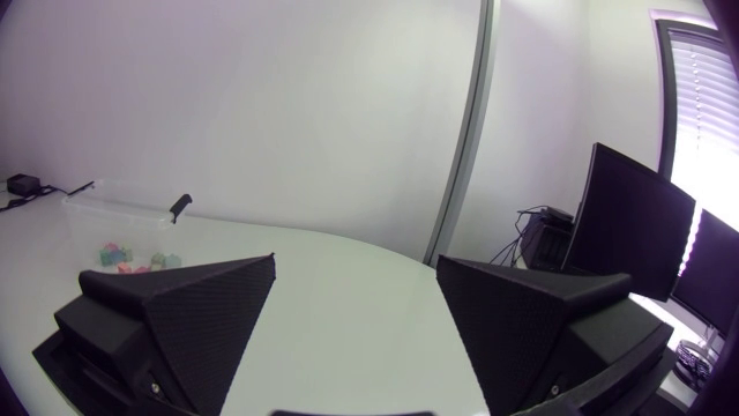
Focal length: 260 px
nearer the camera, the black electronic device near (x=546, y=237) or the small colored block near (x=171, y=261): the small colored block
